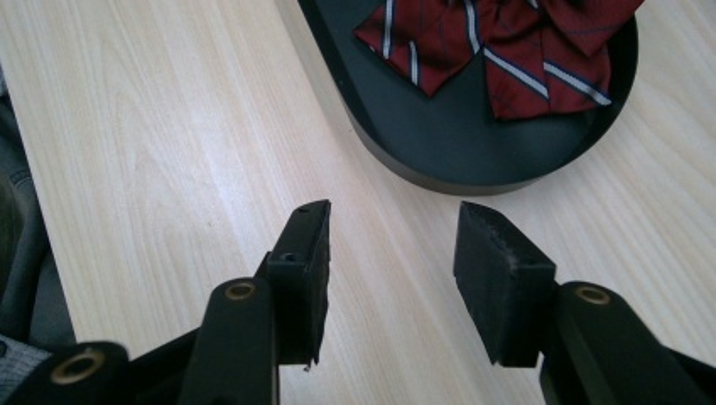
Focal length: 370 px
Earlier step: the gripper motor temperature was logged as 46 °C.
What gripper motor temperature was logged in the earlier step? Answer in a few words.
46 °C

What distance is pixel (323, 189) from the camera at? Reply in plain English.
It's roughly 0.213 m from the lens.

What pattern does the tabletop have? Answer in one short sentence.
The tabletop has a pale wood grain pattern.

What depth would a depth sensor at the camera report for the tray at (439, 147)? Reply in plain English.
I'd estimate 0.210 m.

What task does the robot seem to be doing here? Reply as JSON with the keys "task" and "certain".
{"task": "picking up or placing a piece of fabric at a container", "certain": false}

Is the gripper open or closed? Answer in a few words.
It is open.

